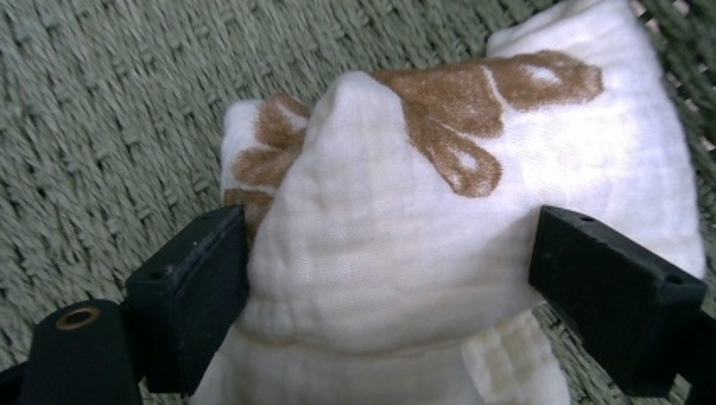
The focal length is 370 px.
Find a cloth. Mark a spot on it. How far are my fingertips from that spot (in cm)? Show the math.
Where the fingertips would meet: at (389, 227), depth ≈ 11.4 cm
Cloth: at (394, 183), depth ≈ 9.4 cm
Forward = object depth - fingertip depth = 9.4 - 11.4 = -2.0 cm
Right of the fingertips ≈ 0.0 cm
Down from the fingertips ≈ -1.2 cm
Straight-line distance = sqrt(forward^2 + right^2 + down^2) = sqrt((-2.0)^2 + 0.0^2 + (-1.2)^2) = 2.3 cm
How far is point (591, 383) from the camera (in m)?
0.11
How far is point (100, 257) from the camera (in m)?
0.12
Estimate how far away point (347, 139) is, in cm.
9.3
